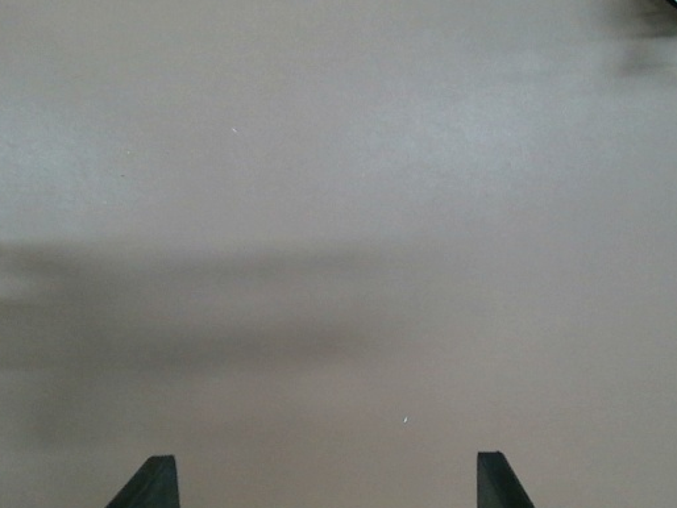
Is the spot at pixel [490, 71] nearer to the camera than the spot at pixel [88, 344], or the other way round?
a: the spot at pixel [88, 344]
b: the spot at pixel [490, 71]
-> b
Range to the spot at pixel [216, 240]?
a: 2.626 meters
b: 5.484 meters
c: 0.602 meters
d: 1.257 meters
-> c
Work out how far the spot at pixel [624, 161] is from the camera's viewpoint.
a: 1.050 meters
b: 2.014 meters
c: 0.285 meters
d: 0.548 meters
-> d
